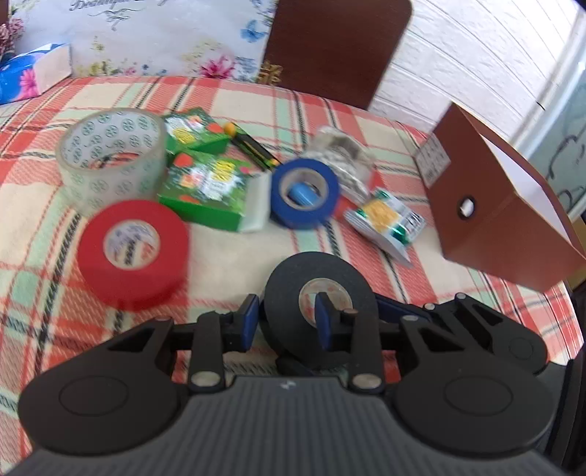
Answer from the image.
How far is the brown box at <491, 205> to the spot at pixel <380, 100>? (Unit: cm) 34.3cm
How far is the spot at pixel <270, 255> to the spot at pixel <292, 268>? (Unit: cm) 3.4cm
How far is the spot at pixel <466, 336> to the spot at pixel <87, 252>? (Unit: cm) 22.5cm
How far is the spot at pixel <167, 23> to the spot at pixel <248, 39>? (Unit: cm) 12.5cm
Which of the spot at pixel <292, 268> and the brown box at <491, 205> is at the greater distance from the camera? The brown box at <491, 205>
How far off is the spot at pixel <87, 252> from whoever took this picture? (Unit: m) 0.129m
